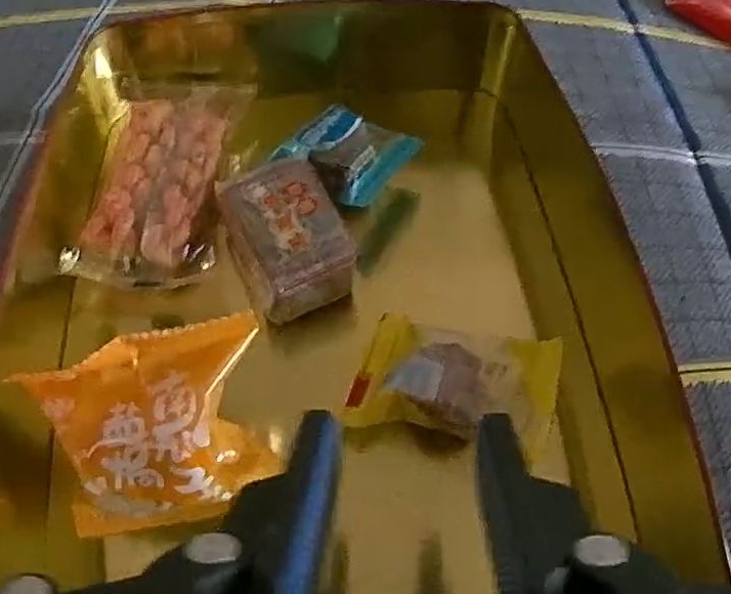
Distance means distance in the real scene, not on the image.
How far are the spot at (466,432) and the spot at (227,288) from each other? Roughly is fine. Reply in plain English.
Measured in 3D, the distance from the spot at (466,432) to the spot at (227,288) is 10cm.
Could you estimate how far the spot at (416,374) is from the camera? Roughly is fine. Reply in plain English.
Along the camera's viewing axis, the spot at (416,374) is 18cm out.
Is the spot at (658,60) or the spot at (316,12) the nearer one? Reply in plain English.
Between the spot at (316,12) and the spot at (658,60), the nearer to the camera turns out to be the spot at (316,12).
